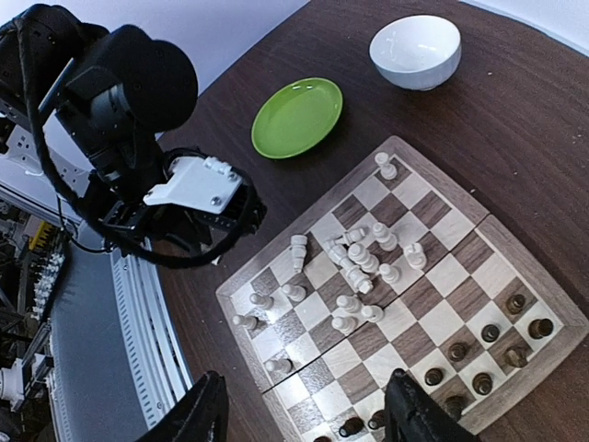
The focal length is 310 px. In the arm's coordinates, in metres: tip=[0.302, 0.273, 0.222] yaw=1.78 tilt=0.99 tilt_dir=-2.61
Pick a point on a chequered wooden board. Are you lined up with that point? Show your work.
Chequered wooden board: at (440, 306)
Going straight down, the gripper lands at: (404, 373)
Offset right in the picture ≈ 0.042 m
Offset up in the picture ≈ 0.054 m
Picture right, in the arm's axes = (cos(yaw), sin(yaw)) = (cos(1.78), sin(1.78)) = (-0.208, 0.978)
Picture up, in the arm's axes = (-sin(yaw), cos(yaw)) = (-0.978, -0.208)
Move = offset right × picture right + offset up × picture up = 0.042 × (-0.208, 0.978) + 0.054 × (-0.978, -0.208) = (-0.062, 0.030) m
Target = tip + move = (0.302, 0.273) + (-0.062, 0.030) = (0.240, 0.303) m
Length of the move = √((-0.062)² + 0.030²) = 0.069 m
Lined up (within 0.02 m)? 0.069 ≥ 0.02, so no
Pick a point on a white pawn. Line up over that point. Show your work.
White pawn: at (264, 303)
Going straight down, the gripper lands at: (404, 373)
Offset right in the picture ≈ -0.132 m
Offset up in the picture ≈ 0.081 m
Picture right, in the arm's axes = (cos(yaw), sin(yaw)) = (cos(1.78), sin(1.78)) = (-0.208, 0.978)
Picture up, in the arm's axes = (-sin(yaw), cos(yaw)) = (-0.978, -0.208)
Move = offset right × picture right + offset up × picture up = -0.132 × (-0.208, 0.978) + 0.081 × (-0.978, -0.208) = (-0.052, -0.146) m
Target = tip + move = (0.302, 0.273) + (-0.052, -0.146) = (0.250, 0.127) m
Length of the move = √((-0.052)² + (-0.146)²) = 0.155 m
Already lined up (within 0.02 m)? 0.155 ≥ 0.02, so no
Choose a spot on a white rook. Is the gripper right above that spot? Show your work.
White rook: at (293, 292)
Going straight down, the gripper lands at: (404, 373)
Offset right in the picture ≈ -0.092 m
Offset up in the picture ≈ 0.086 m
Picture right, in the arm's axes = (cos(yaw), sin(yaw)) = (cos(1.78), sin(1.78)) = (-0.208, 0.978)
Picture up, in the arm's axes = (-sin(yaw), cos(yaw)) = (-0.978, -0.208)
Move = offset right × picture right + offset up × picture up = -0.092 × (-0.208, 0.978) + 0.086 × (-0.978, -0.208) = (-0.065, -0.108) m
Target = tip + move = (0.302, 0.273) + (-0.065, -0.108) = (0.237, 0.165) m
Length of the move = √((-0.065)² + (-0.108)²) = 0.126 m
Lined up (within 0.02 m)? 0.126 ≥ 0.02, so no
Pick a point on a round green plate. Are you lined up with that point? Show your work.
Round green plate: at (304, 110)
Going straight down, the gripper lands at: (404, 373)
Offset right in the picture ≈ -0.086 m
Offset up in the picture ≈ 0.362 m
Picture right, in the arm's axes = (cos(yaw), sin(yaw)) = (cos(1.78), sin(1.78)) = (-0.208, 0.978)
Picture up, in the arm's axes = (-sin(yaw), cos(yaw)) = (-0.978, -0.208)
Move = offset right × picture right + offset up × picture up = -0.086 × (-0.208, 0.978) + 0.362 × (-0.978, -0.208) = (-0.336, -0.159) m
Target = tip + move = (0.302, 0.273) + (-0.336, -0.159) = (-0.034, 0.114) m
Length of the move = √((-0.336)² + (-0.159)²) = 0.372 m
Lined up (within 0.02 m)? 0.372 ≥ 0.02, so no
